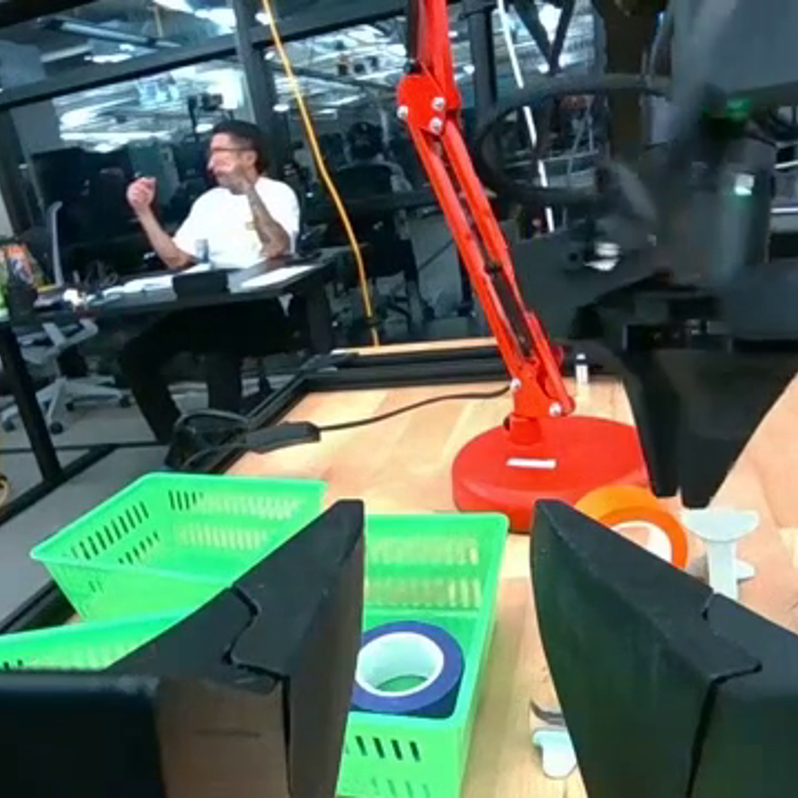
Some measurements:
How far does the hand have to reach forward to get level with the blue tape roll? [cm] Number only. 19.4
